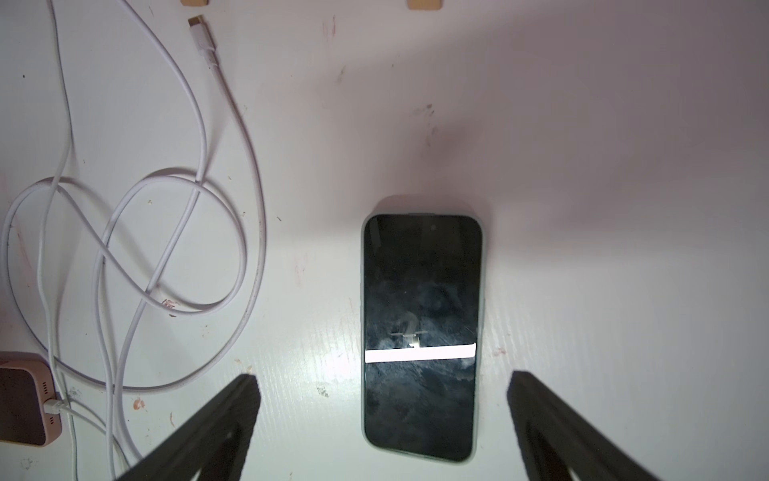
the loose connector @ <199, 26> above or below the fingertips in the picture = above
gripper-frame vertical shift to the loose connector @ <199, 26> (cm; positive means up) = 12.6
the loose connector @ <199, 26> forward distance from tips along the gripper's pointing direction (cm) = 16.2
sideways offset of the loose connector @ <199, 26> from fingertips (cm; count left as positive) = 12.6
